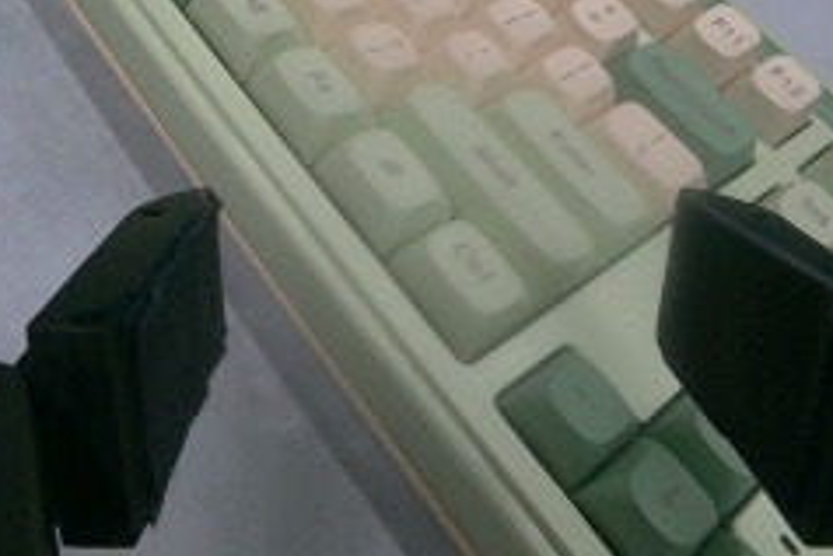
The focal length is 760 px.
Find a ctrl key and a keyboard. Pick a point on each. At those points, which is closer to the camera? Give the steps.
Ctrl key: at (453, 274), depth ≈ 13.2 cm
Keyboard: at (449, 75), depth ≈ 16.3 cm
Depths: 13.2 < 16.3
Closer: ctrl key
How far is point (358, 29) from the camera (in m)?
0.158
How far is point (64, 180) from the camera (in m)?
0.152
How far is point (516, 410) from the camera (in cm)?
12.6
